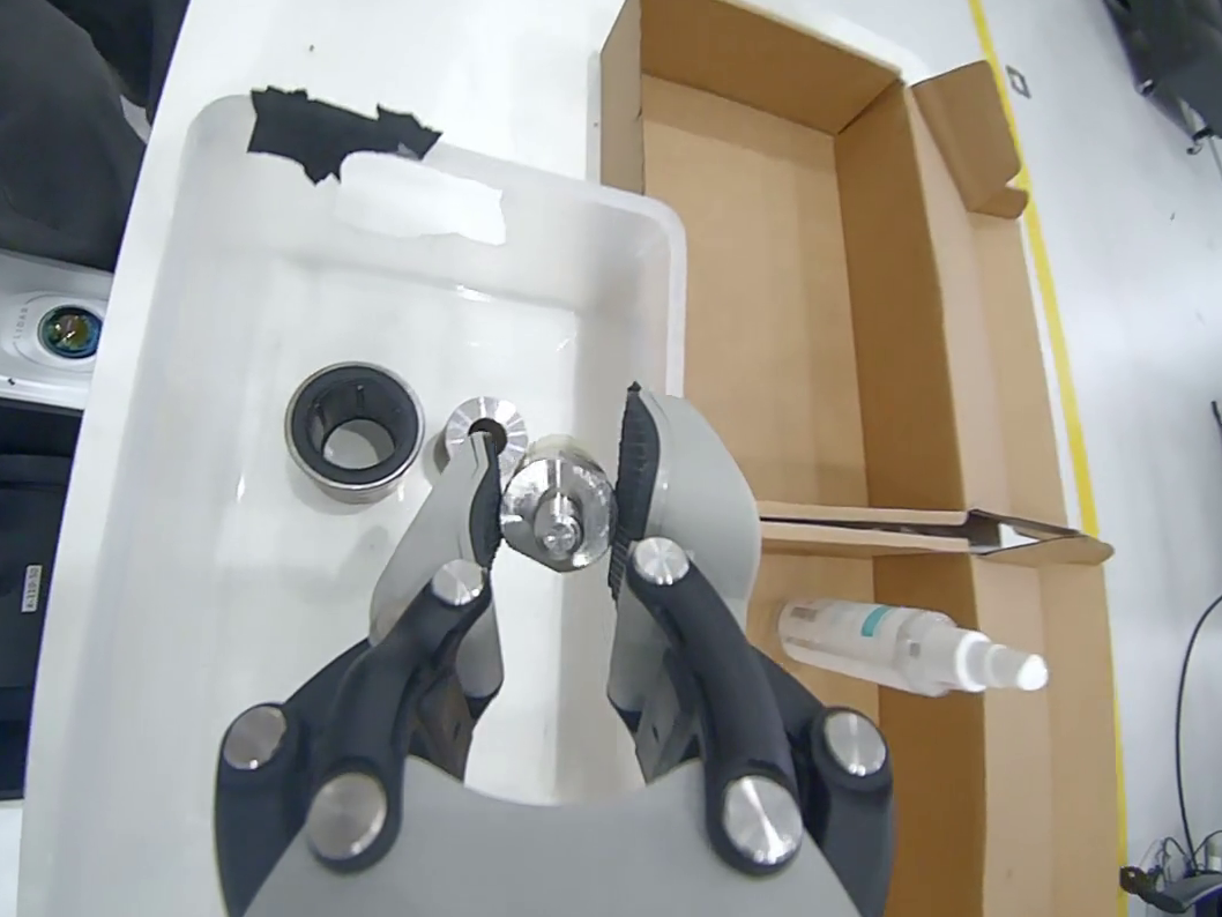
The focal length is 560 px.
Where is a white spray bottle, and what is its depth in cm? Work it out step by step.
Position in the image: (904, 647)
Edge pixels: (777, 628), (1047, 673)
Size in pixels = sqrt((1047 - 777)**2 + (673 - 628)**2) = 274 px
Physical size ~ 13.6 cm
Distance from the camera = focal length * physical size / size in pixels = 560 * 13.6 / 274 = 27.8 cm
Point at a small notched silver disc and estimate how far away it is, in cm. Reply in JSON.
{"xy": [483, 414], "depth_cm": 25.3}
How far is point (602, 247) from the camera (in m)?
0.274
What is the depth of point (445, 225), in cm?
26.3
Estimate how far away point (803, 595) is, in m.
0.350
